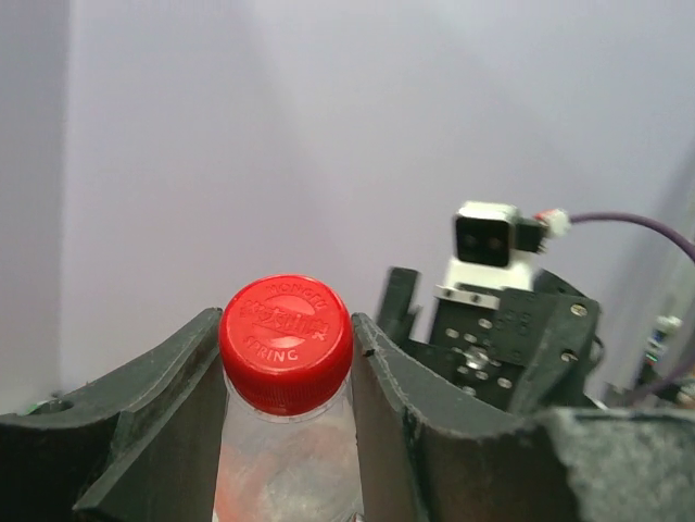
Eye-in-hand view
Operator: I want to know how far the surface at (x=403, y=214) is from the camera. (Unit: centimeters) Answer in JSON.
Robot: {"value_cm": 76.9}
Operator: whether the surface at (x=87, y=265) is farther from the viewer than the surface at (x=532, y=29)
Answer in JSON.
Robot: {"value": true}
Operator: Need depth of the surface at (x=113, y=89) from the camera. (Unit: centimeters) Answer in JSON.
Robot: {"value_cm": 77.7}
Operator: Depth to the surface at (x=350, y=234), please. (Unit: centimeters) Answer in JSON.
Robot: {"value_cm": 78.7}
Operator: Is the surface at (x=22, y=153) less than 44 cm from the camera? Answer in JSON.
Robot: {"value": false}
Operator: Say the depth of the surface at (x=590, y=184). (Unit: centimeters) Answer in JSON.
Robot: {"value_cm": 72.4}
